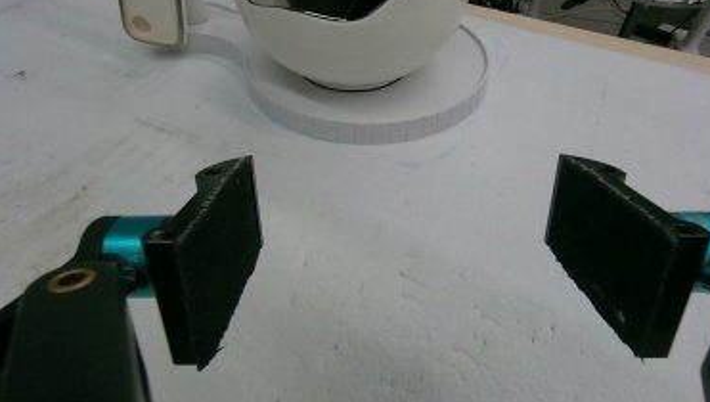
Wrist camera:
Query: How far does the fob near (152, 8) lie from the point of view of this shot?
Result: I'd estimate 28.8 cm.
Query: how far is it the surface at (645, 217) to the surface at (108, 309)
Result: roughly 9.3 cm
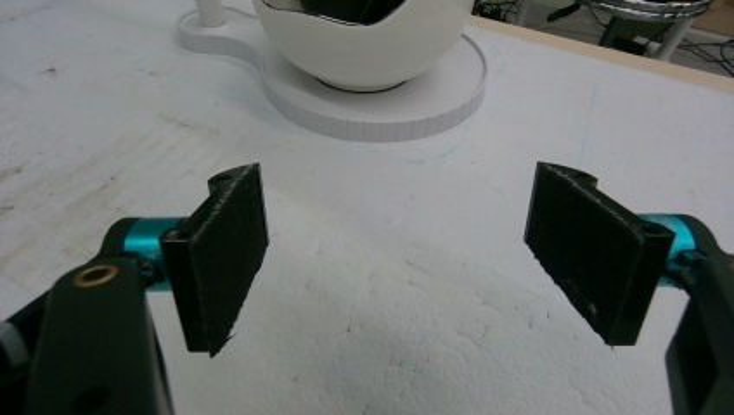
Query: How far does the scuffed white foam mat near (416, 293) lie from the point of view of this shot?
Result: I'd estimate 16.8 cm.
Query: how far is it the surface at (625, 275) to the scuffed white foam mat near (416, 293)
Result: roughly 10.0 cm
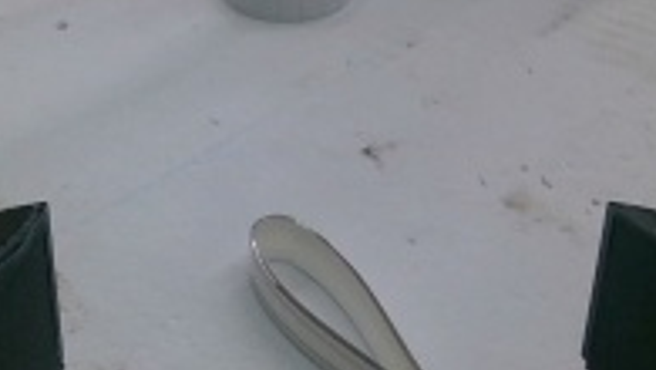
Query: How far does the surface at (543, 354) lie from the point of view of this shot?
Result: I'd estimate 19.5 cm.
Query: how far is it the surface at (543, 354) to the surface at (587, 183)
Result: roughly 7.6 cm
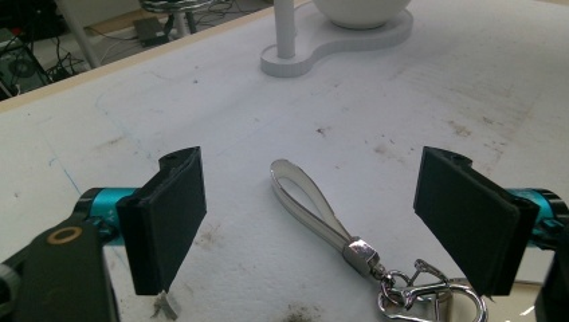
Query: How far does the key strap near (316, 207) lie from the point of view of this shot?
Result: I'd estimate 18.6 cm.
Query: how far is it the key strap near (316, 207) to the surface at (447, 173)
Result: roughly 10.4 cm
